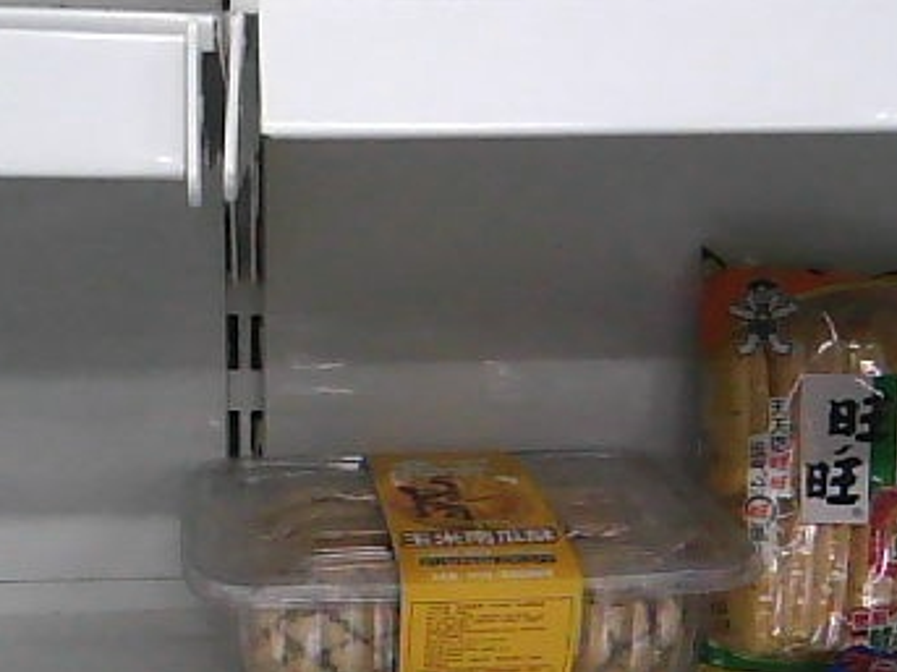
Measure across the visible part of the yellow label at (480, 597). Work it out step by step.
True size ~ 7.1 cm
Edge pixels: (402, 604), (582, 589)
Size in the image = sqrt((582 - 402)**2 + (604 - 589)**2) = 181 px
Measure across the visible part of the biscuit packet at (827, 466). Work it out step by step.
True size ~ 18.7 cm
Edge pixels: (819, 670), (835, 272)
Size in the image = sqrt((835 - 819)**2 + (670 - 272)**2) = 398 px
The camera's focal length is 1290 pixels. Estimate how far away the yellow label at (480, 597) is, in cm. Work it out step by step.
Depth = focal length * true size / size in the image = 1290 * 7.1 / 181 = 50.6 cm
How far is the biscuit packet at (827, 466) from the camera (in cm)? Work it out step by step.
Depth = focal length * true size / size in the image = 1290 * 18.7 / 398 = 60.6 cm
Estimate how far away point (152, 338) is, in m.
0.628
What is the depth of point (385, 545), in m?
0.535
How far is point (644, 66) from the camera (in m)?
0.254
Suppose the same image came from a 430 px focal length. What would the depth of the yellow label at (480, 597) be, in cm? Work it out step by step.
Depth = focal length * true size / size in the image = 430 * 7.1 / 181 = 16.9 cm
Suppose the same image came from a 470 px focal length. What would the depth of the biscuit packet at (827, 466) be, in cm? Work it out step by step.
Depth = focal length * true size / size in the image = 470 * 18.7 / 398 = 22.1 cm
